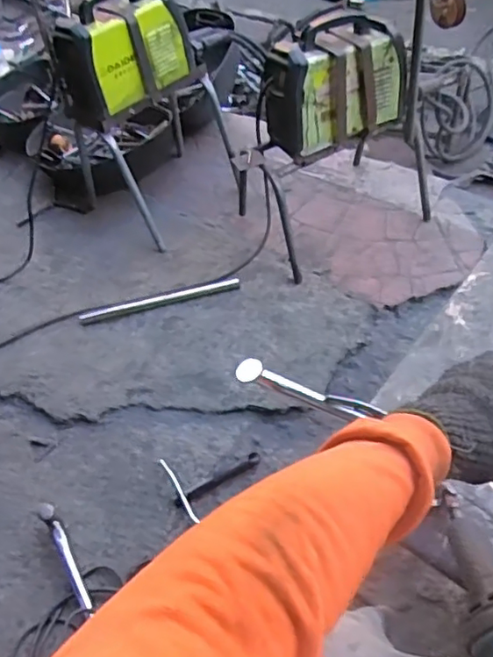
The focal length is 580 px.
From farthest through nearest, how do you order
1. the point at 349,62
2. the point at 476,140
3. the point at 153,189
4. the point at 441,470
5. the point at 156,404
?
the point at 476,140 > the point at 153,189 > the point at 156,404 > the point at 349,62 > the point at 441,470

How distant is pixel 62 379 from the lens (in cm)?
130.0

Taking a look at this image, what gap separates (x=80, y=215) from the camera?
5.388 ft

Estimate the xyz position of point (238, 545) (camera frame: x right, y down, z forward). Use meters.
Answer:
(-0.004, 0.113, 0.307)

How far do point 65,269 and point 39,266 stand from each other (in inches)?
2.77

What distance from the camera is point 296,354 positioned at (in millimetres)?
1270

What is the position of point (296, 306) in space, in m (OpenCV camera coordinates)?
(0.117, -0.051, 1.364)

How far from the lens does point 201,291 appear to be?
4.711 ft

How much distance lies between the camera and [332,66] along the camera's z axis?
1.15 metres

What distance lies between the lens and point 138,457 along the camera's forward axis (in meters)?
1.25

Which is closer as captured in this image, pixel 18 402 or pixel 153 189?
pixel 18 402

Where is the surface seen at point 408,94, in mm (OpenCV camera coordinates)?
(360, -521, 1292)

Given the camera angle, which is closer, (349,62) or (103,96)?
(349,62)

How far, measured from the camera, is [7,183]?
70.78 inches

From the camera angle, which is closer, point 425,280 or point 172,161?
point 425,280

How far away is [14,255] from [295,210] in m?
0.75

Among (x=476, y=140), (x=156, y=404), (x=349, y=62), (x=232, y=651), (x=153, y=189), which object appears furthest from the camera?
(x=476, y=140)

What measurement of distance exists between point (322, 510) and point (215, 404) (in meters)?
0.92

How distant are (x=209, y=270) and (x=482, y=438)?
3.656 feet

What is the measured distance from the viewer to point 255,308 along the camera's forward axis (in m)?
1.38

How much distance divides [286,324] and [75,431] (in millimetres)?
519

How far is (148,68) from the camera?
1.31m

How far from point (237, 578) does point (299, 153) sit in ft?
3.58
